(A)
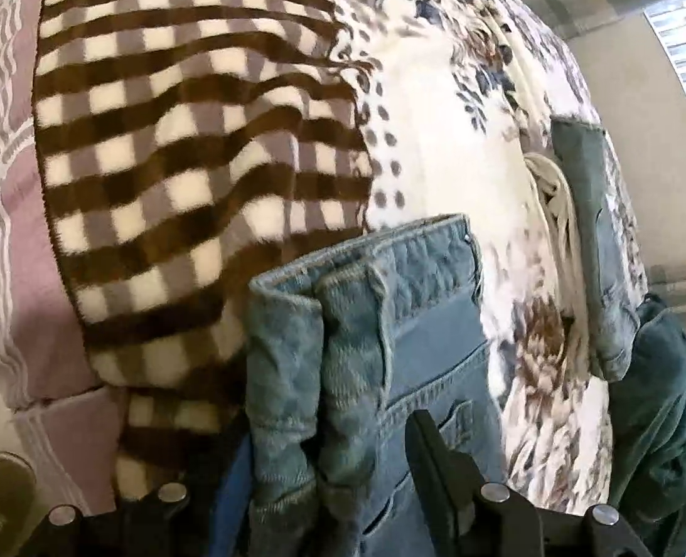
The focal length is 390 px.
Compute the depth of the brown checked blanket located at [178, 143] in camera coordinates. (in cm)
In camera coordinates, the brown checked blanket located at [178, 143] has a depth of 14.0 cm.
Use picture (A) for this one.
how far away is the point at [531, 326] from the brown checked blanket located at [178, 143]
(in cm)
The brown checked blanket located at [178, 143] and the point at [531, 326] are 34.2 cm apart.
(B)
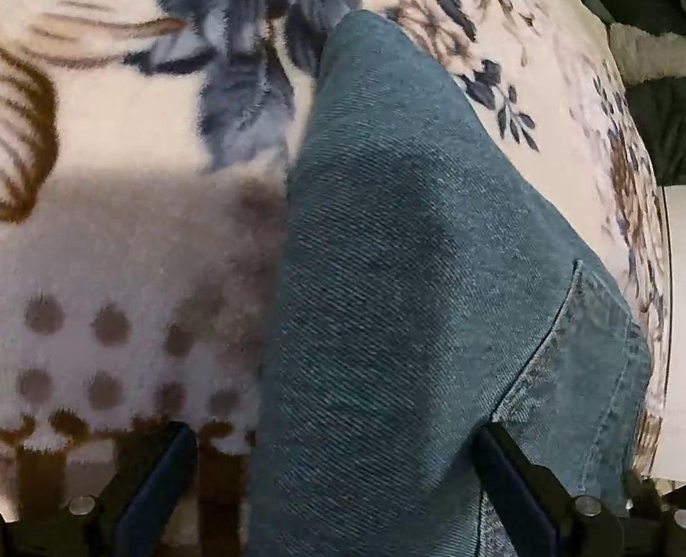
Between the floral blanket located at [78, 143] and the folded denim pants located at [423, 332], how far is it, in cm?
From the folded denim pants located at [423, 332] to the floral blanket located at [78, 143] it is 12.2 cm.
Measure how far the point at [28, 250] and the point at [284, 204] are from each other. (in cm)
The actual distance between the point at [28, 250] and the point at [284, 204] is close to 8.9 cm.
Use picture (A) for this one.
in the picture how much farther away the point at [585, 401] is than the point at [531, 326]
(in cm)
The depth of the point at [585, 401] exceeds that of the point at [531, 326] by 13.2 cm.
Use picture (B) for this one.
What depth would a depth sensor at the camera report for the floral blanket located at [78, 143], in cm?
Seen from the camera, the floral blanket located at [78, 143] lies at a depth of 9.5 cm.
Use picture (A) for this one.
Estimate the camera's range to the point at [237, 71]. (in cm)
Along the camera's viewing axis, the point at [237, 71] is 16.0 cm out.
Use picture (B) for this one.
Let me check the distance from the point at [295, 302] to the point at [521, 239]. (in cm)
The vector from the point at [295, 302] to the point at [521, 239] has a length of 8.9 cm.
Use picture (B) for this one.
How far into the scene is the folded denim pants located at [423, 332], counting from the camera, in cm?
The depth of the folded denim pants located at [423, 332] is 10.5 cm.
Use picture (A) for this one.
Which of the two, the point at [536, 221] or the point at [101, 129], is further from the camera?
Between the point at [536, 221] and the point at [101, 129], the object deeper in the scene is the point at [536, 221].
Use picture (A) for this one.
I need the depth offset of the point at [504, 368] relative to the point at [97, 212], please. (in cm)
The camera's distance to the point at [504, 368] is greater than its distance to the point at [97, 212] by 16.8 cm.
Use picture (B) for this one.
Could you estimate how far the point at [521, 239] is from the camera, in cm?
The range from the camera to the point at [521, 239] is 13.5 cm.
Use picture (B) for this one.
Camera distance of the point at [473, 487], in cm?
The point at [473, 487] sits 11.0 cm from the camera.
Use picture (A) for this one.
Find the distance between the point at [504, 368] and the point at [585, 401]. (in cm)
The real-world distance between the point at [504, 368] and the point at [585, 401] is approximately 31.8 cm.
